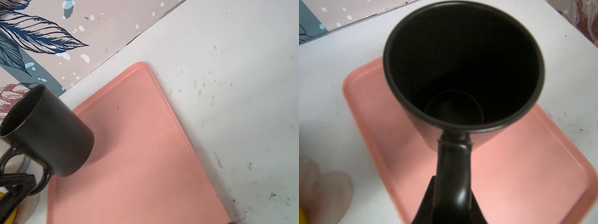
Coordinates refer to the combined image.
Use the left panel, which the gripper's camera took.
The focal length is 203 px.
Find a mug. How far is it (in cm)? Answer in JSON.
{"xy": [51, 133], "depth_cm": 24.8}
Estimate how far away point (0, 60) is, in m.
0.552
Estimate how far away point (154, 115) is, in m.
0.343
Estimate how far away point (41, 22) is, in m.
0.507
